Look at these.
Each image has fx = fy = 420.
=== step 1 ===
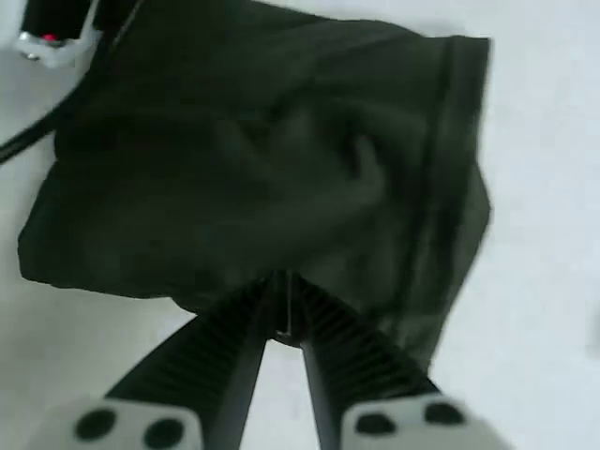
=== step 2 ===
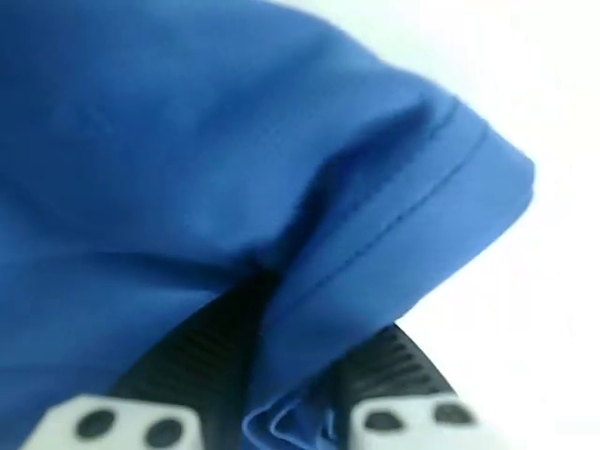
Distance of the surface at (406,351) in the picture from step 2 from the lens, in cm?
9.4 cm from the camera.

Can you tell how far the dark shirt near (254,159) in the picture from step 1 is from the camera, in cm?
It's 18.7 cm away.

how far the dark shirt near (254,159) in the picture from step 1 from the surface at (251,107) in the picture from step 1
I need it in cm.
My estimate is 2.4 cm.

